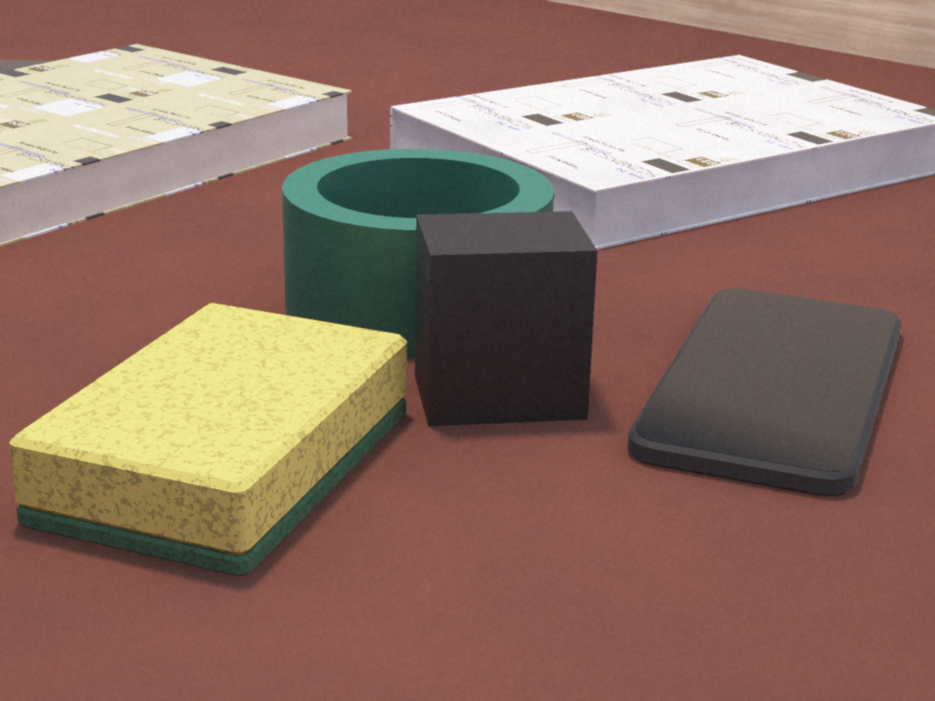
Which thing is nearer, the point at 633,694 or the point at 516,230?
the point at 633,694

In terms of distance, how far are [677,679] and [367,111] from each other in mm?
546

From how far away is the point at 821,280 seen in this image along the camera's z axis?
2.109ft

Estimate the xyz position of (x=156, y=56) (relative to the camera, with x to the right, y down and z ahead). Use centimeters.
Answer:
(-17.3, -16.4, 87.5)

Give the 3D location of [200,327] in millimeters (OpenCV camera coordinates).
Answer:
(-87, -8, 509)

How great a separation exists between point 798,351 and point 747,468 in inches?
3.57

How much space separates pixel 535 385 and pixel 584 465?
36 millimetres

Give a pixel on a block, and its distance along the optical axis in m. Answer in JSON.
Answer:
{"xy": [503, 317], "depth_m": 0.498}

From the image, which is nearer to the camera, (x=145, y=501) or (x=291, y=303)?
(x=145, y=501)

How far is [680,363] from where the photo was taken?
54.0 centimetres

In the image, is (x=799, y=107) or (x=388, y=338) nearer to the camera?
(x=388, y=338)

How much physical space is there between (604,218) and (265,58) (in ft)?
1.281

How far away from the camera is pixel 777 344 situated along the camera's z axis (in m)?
0.558

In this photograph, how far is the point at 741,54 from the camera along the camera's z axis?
103.2cm

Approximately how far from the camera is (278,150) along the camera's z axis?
0.782 m

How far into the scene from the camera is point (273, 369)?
1.575 feet

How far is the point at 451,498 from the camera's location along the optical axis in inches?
18.31

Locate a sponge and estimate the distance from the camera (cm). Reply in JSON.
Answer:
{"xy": [211, 437], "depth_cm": 43.6}

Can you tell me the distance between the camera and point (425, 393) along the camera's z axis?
51.3cm
